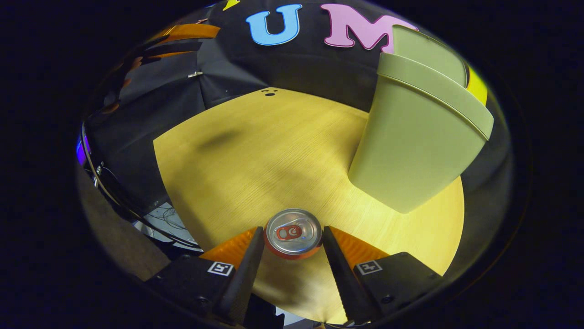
depth to the pop can at (293, 233): 0.12 m
camera distance the spot at pixel (312, 141) minus the spot at pixel (362, 160): 0.16 m
depth at the spot at pixel (181, 137): 0.44 m
closer to viewer the spot at pixel (184, 139) vs the spot at pixel (352, 227): the spot at pixel (352, 227)
